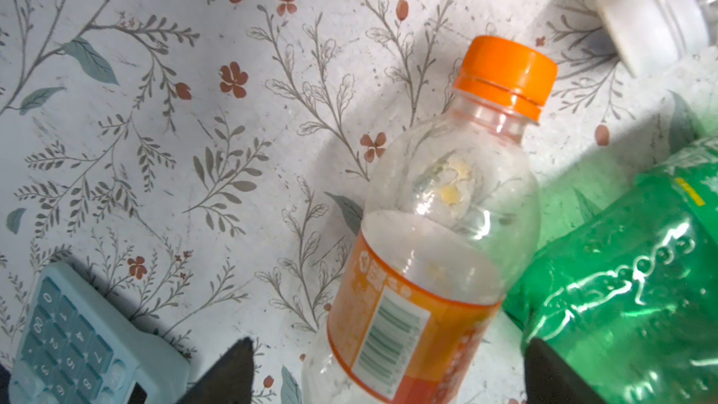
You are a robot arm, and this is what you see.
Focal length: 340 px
Operator: Of the pale blue calculator and the orange-capped bottle at (471, 218), how many sit further right in the photo than the orange-capped bottle at (471, 218): none or one?
Robot: None.
Operator: Suppose the pale blue calculator was accidentally set down in the crushed green bottle at (697, 299)'s spot. To return it, should it go right or left in this view?
Robot: Left.
Operator: Splitting the picture with one vertical line so the orange-capped bottle at (471, 218) and the crushed green bottle at (697, 299) land on different sides, which side gets the orange-capped bottle at (471, 218): right or left?
Robot: Left.
Operator: A scan reads the image's pixels row by row starting from the top. Which does it reach first, the pale blue calculator or the orange-capped bottle at (471, 218)?
Robot: The orange-capped bottle.
